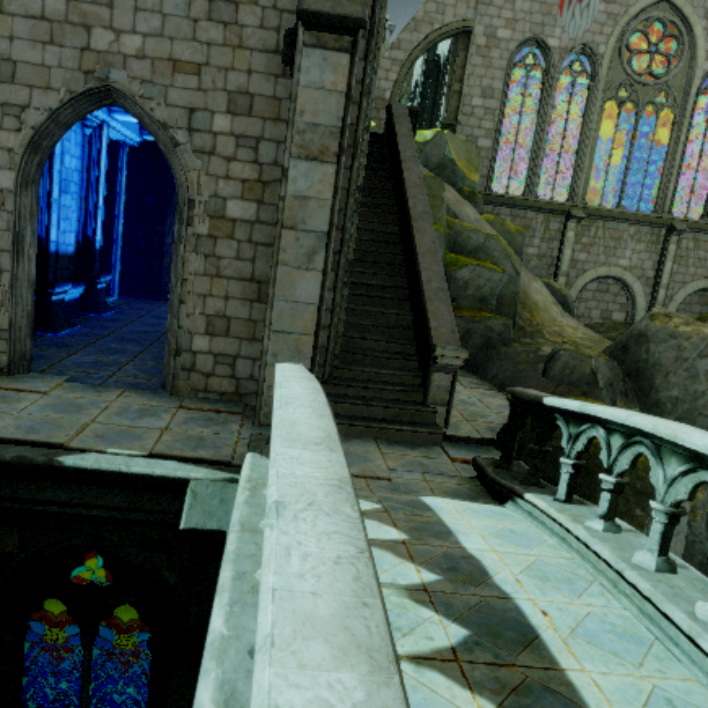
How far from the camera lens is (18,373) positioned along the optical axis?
342 inches

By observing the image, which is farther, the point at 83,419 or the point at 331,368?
the point at 331,368

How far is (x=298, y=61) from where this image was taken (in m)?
7.07

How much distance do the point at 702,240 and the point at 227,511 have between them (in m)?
27.6

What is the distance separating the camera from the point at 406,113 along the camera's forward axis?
14887 mm

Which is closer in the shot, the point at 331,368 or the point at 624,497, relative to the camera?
the point at 624,497

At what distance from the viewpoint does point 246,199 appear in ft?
27.6

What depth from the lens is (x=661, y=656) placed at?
3.99m

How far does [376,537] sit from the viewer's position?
4.99 metres

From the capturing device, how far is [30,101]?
25.0 feet

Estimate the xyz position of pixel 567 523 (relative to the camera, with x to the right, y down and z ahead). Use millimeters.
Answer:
(2008, 1600, 5339)

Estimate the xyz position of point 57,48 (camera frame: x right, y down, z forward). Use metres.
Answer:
(-4.68, -4.83, 7.50)

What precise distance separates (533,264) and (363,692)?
23889 mm

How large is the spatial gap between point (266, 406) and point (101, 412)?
8.29ft

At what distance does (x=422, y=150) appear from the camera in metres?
18.9

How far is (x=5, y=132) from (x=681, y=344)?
41.7 ft

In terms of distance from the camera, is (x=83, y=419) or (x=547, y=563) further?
(x=83, y=419)

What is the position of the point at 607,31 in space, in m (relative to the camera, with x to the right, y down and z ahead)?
(11.20, -14.42, 23.51)

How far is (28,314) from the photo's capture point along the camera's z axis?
8.57 metres

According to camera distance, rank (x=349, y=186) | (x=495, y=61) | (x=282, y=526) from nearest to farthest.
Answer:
(x=282, y=526) < (x=349, y=186) < (x=495, y=61)

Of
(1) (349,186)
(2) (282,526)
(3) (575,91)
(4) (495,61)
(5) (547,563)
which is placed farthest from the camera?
(3) (575,91)

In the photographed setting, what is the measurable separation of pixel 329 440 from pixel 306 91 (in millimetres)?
6155

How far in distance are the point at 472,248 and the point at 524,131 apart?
38082mm
